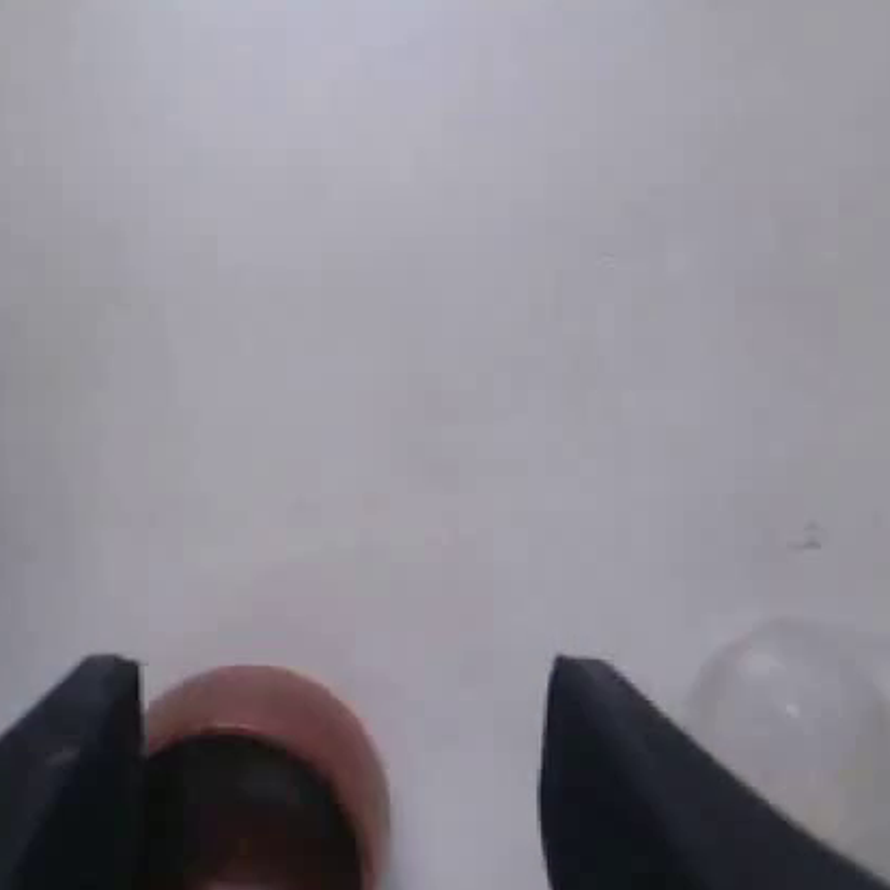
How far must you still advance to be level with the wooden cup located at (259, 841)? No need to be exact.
14 centimeters
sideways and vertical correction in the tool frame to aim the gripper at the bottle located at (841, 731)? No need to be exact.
14 centimeters to the right; 11 centimeters down
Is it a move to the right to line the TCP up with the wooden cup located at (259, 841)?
no
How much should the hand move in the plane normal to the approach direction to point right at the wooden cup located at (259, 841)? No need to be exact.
2 centimeters to the left; 14 centimeters down
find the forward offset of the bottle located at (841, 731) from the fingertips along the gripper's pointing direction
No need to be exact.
15 centimeters
